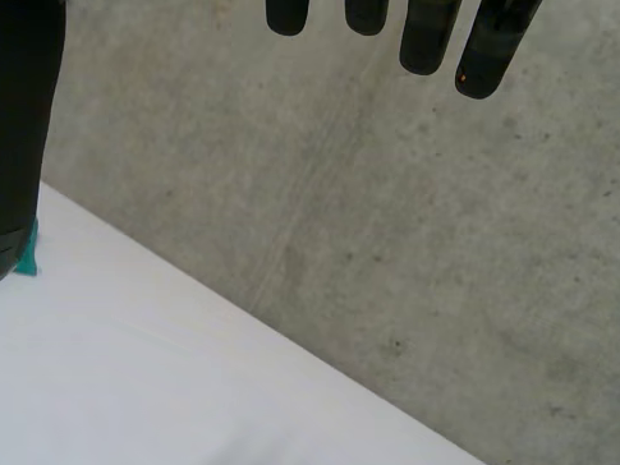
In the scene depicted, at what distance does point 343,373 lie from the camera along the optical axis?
28.80 inches

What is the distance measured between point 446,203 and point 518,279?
128 millimetres

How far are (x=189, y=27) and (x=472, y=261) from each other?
21.79 inches

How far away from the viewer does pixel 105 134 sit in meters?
0.84

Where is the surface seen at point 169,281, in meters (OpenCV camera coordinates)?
(-0.209, 0.073, 0.737)

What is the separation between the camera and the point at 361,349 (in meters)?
0.72

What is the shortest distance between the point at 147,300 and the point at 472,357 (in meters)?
0.43

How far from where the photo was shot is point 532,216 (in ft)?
2.13

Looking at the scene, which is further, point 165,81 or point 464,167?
point 165,81

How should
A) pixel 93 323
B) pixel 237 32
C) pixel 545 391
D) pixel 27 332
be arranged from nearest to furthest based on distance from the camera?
pixel 27 332 → pixel 93 323 → pixel 545 391 → pixel 237 32

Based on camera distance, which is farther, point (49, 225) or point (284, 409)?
point (49, 225)

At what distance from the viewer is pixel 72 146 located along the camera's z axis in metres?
0.86

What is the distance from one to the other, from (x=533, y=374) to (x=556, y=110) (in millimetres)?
329

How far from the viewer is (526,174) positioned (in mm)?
648

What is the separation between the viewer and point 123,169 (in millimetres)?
831

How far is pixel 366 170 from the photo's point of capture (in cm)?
70.9

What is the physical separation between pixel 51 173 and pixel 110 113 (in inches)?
6.62

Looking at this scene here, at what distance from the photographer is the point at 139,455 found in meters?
0.39

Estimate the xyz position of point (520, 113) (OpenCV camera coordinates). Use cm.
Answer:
(26.3, -15.0, 64.6)

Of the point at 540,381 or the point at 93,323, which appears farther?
the point at 540,381

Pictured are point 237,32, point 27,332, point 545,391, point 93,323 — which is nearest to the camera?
point 27,332

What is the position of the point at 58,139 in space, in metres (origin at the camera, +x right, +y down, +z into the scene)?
(-0.458, -0.169, 0.874)

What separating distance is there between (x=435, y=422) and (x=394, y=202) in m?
0.30
